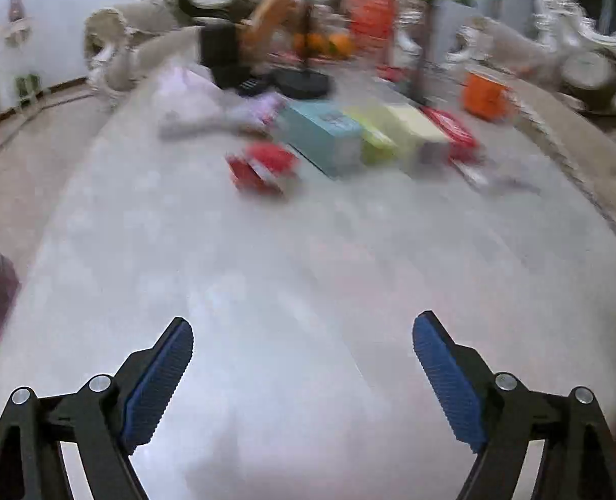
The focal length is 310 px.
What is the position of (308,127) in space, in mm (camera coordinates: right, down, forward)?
(0, -125, 302)

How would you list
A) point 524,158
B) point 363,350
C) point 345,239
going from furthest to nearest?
1. point 524,158
2. point 345,239
3. point 363,350

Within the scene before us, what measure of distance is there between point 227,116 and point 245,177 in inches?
6.11

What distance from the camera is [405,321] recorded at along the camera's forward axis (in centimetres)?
19.8

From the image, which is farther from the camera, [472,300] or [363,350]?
[472,300]

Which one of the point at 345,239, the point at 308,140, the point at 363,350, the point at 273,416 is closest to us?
the point at 273,416

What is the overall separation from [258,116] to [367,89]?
0.296 m

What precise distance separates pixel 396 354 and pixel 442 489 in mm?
91

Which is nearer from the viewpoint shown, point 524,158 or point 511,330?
point 511,330

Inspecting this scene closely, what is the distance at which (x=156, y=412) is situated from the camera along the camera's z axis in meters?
0.075

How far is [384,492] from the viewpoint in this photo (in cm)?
12.2

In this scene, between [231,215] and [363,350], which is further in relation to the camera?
[231,215]

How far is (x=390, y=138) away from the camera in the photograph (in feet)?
1.103

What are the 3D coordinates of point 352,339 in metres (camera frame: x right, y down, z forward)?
(0.027, 0.056, 0.187)

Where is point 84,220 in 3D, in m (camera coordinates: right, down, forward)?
(-0.214, -0.027, 0.243)

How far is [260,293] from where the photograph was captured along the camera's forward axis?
0.207m

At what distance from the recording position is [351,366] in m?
0.175

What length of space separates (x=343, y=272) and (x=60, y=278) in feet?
0.755

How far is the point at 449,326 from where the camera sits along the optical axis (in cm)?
19.6

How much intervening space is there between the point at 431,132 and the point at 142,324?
0.323 meters

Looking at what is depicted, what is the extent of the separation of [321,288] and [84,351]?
0.559 feet

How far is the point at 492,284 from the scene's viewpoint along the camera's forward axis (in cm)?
22.3

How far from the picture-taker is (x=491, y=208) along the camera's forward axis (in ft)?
0.967
